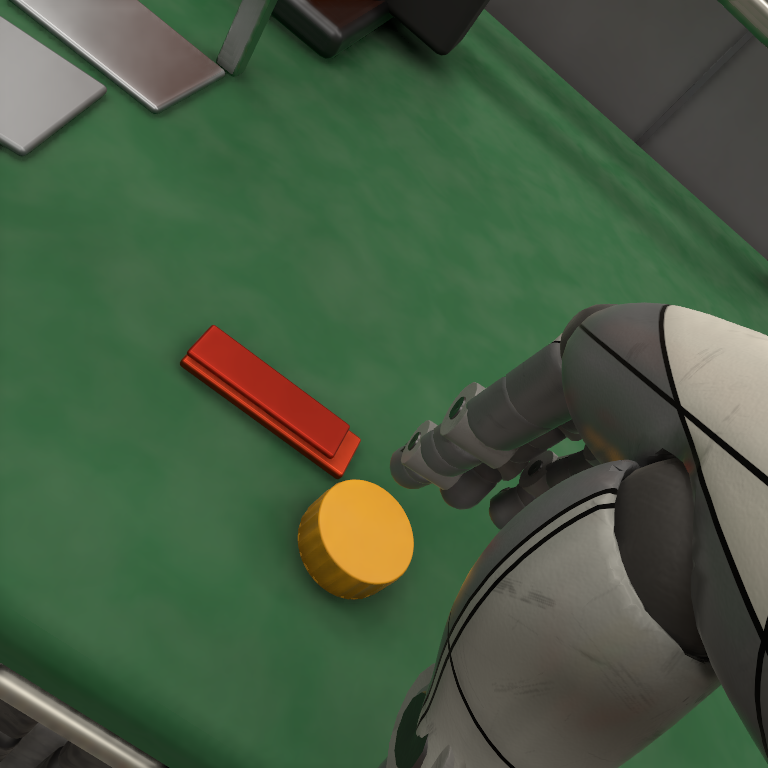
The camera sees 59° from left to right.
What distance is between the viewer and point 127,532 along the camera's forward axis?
28.2 cm

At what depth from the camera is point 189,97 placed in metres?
0.463

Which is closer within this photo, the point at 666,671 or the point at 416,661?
the point at 666,671

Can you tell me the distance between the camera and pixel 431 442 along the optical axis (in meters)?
0.192

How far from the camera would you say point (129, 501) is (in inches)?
11.40

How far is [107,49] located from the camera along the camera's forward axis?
0.434 metres

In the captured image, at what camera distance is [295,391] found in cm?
35.7

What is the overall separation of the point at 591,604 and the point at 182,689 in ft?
0.740

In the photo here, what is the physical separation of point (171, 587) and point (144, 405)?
0.086 metres

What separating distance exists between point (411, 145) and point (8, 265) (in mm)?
374

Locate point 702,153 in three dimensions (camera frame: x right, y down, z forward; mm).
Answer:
(529, -383, 1136)

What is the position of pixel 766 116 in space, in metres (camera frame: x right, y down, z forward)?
(0.600, -0.420, 1.074)

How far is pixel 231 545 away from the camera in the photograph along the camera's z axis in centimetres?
30.4

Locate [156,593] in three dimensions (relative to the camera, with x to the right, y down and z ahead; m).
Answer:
(-0.091, 0.084, 0.275)

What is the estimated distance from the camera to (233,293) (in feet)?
1.270

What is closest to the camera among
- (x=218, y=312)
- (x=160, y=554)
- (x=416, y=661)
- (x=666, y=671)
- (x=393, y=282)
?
(x=666, y=671)

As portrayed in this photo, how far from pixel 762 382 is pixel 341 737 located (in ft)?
0.845

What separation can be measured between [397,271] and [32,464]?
0.281 meters

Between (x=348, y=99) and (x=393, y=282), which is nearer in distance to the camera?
(x=393, y=282)

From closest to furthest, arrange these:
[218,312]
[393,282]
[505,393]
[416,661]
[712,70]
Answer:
[505,393]
[416,661]
[218,312]
[393,282]
[712,70]

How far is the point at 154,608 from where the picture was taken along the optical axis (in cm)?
27.1

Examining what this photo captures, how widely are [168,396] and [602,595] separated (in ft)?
0.917

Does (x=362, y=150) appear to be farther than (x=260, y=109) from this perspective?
Yes
